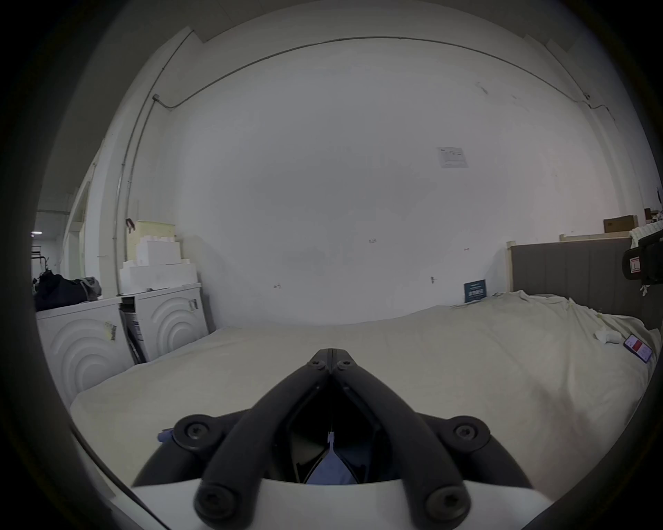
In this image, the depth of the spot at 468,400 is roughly 12.2 inches.
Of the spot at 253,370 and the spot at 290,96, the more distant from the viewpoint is the spot at 290,96.
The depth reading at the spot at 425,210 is 42.9 inches.
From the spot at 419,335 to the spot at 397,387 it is 14.0 inches.
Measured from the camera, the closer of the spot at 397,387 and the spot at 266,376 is the spot at 397,387.
